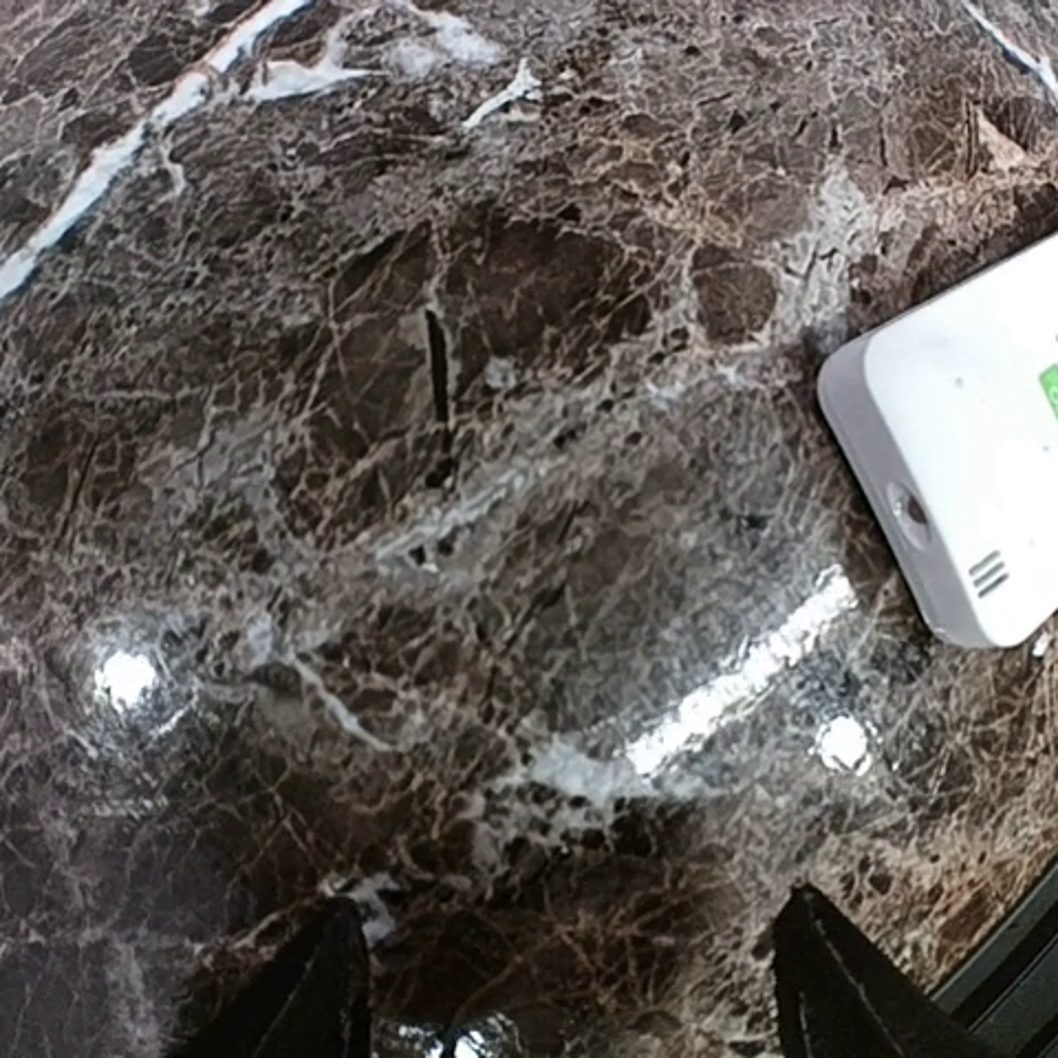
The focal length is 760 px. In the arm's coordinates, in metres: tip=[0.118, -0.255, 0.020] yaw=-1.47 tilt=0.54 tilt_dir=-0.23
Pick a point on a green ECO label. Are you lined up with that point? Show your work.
Green ECO label: at (1052, 380)
Where the gripper would land: (557, 897)
Error right in the picture ≈ 0.083 m
Error up in the picture ≈ 0.079 m
Picture right, in the arm's axes = (cos(yaw), sin(yaw)) = (cos(-1.47), sin(-1.47)) = (0.101, -0.995)
Picture up, in the arm's axes = (-sin(yaw), cos(yaw)) = (0.995, 0.101)
Move = error right * picture right + error up * picture up = 0.083 * (0.101, -0.995) + 0.079 * (0.995, 0.101) = (0.087, -0.075) m
Target = tip + move = (0.118, -0.255) + (0.087, -0.075) = (0.205, -0.330) m
Length of the move = sqrt(0.087^2 + (-0.075)^2) = 0.115 m
Lined up (within 0.02 m)? 0.115 >= 0.02, so no
